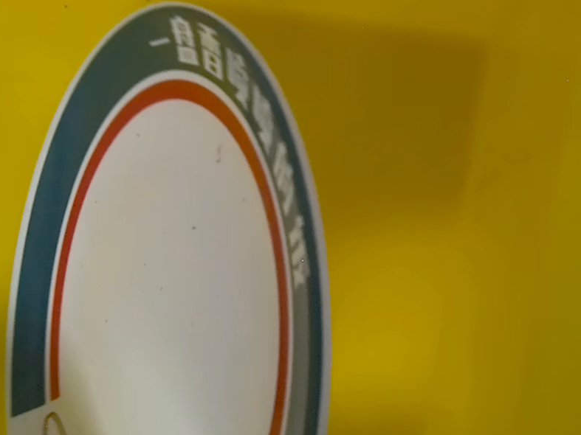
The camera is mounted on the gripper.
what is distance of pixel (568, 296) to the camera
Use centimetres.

The camera is 9.6 centimetres from pixel (568, 296).

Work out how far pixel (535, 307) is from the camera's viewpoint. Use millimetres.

It's roughly 99 millimetres from the lens.

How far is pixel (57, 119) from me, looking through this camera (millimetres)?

Somewhere near 181 millimetres.

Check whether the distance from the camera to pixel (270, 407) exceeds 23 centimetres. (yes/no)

No

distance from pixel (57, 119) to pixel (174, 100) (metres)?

Just about 0.062 metres.

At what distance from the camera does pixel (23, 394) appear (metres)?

0.175 metres, roughly.

